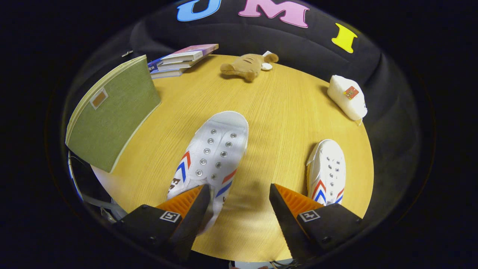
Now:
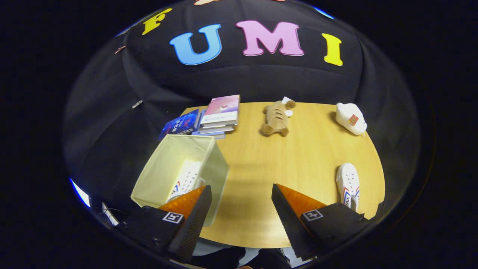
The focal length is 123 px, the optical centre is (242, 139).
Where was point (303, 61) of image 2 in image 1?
[304, 33]
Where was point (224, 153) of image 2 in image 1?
[166, 89]
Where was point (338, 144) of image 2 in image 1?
[322, 113]
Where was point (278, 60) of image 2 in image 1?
[276, 25]
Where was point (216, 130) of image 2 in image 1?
[173, 66]
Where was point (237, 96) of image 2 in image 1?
[215, 44]
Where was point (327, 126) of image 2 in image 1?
[314, 95]
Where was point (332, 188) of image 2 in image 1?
[297, 170]
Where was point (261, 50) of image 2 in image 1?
[258, 14]
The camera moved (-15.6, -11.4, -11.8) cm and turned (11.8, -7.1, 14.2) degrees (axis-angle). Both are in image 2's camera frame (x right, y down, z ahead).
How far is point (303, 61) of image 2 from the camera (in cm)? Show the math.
Match in image 1: (304, 33)
Lens distortion: too large to triangulate
Estimated depth ≈ 52.1 cm
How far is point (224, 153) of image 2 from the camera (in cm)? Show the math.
Match in image 1: (166, 89)
Lens distortion: too large to triangulate
Estimated depth ≈ 47.9 cm
